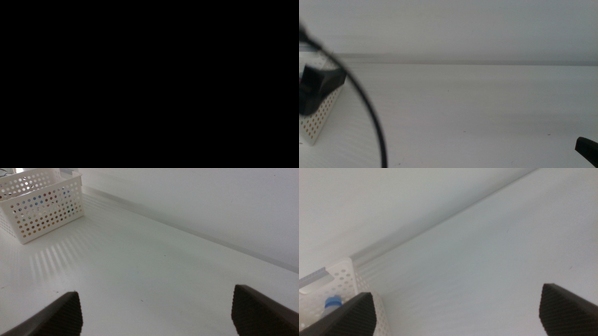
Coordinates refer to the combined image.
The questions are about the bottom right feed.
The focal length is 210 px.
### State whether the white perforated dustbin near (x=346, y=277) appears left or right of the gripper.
left

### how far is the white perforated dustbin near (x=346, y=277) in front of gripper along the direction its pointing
31.0 cm

